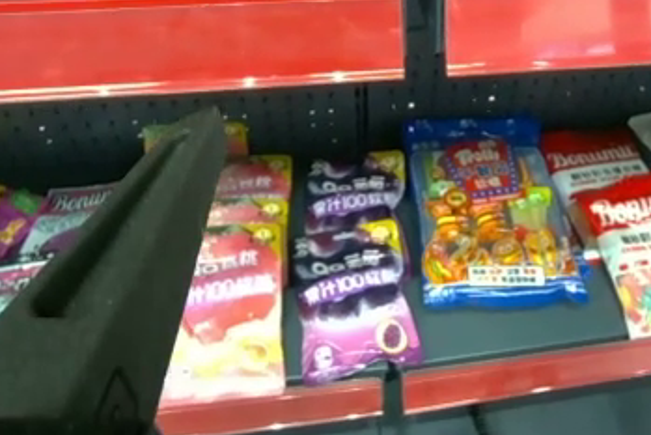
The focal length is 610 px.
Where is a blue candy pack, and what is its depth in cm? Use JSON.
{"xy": [498, 262], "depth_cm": 60.4}
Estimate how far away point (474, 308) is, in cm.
59.5
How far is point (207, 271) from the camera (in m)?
0.578
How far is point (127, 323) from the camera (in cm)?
8.1
